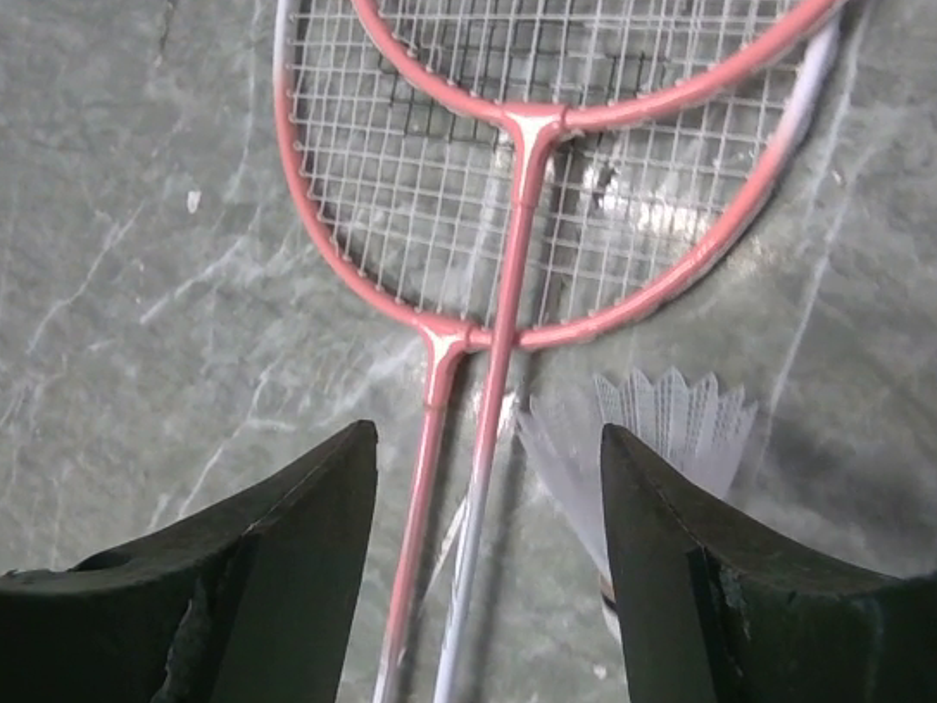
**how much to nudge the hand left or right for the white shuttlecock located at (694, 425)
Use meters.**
Right 0.060 meters.

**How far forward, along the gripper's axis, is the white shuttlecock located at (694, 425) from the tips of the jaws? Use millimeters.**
32 millimeters.

